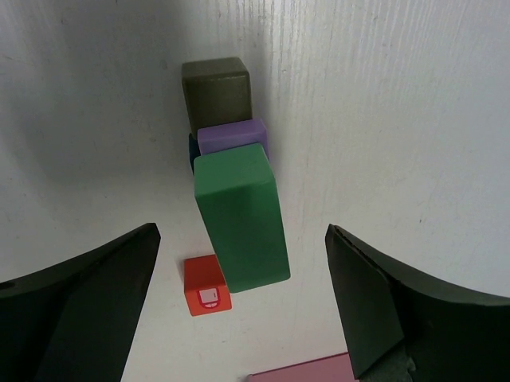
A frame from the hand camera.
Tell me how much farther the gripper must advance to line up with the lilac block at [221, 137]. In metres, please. The lilac block at [221, 137]: 0.023 metres.
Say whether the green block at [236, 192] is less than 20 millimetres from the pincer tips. no
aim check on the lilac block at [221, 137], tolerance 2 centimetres no
